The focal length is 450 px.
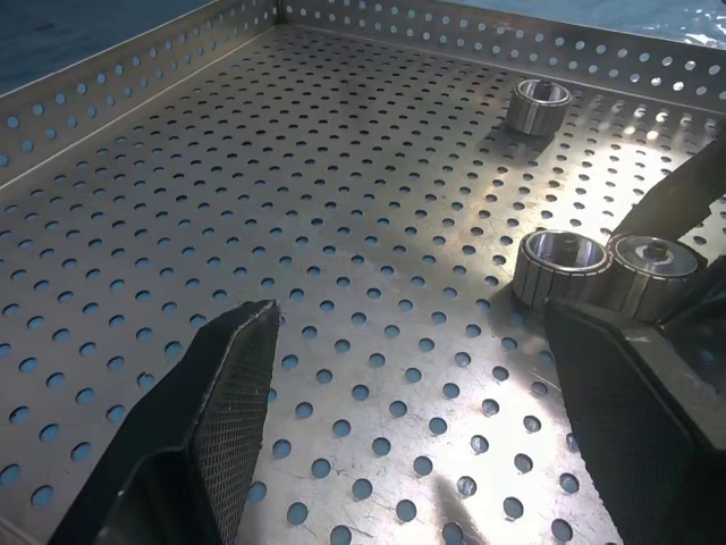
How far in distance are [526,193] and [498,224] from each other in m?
0.036

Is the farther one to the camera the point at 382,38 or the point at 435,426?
the point at 382,38

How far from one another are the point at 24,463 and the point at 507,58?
384 mm

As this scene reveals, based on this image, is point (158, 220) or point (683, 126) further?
point (683, 126)

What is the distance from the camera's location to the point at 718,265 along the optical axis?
0.520 ft

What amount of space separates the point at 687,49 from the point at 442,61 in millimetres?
171

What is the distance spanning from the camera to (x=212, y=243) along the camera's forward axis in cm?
21.3

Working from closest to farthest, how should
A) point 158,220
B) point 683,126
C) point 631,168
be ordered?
point 158,220, point 631,168, point 683,126

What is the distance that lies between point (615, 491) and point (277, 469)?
4.00 inches

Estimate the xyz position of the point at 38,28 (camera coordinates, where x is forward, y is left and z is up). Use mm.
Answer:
(388, 287, 219)

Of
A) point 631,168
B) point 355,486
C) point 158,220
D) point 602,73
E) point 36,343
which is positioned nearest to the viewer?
point 355,486

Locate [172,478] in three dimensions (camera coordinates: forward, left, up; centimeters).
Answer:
(5.8, 2.5, -2.7)

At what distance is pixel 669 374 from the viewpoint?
0.066 m

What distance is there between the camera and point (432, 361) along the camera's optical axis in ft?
0.560

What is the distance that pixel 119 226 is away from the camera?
0.734 feet

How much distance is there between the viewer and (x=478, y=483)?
140mm

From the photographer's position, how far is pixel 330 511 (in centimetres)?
13.4

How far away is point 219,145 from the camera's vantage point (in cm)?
27.1

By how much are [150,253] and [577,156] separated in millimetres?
249

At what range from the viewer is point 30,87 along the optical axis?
237 mm

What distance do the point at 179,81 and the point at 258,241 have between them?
193 millimetres

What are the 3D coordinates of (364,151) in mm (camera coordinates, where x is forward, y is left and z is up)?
(267, -2, 75)

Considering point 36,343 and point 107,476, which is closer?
point 107,476
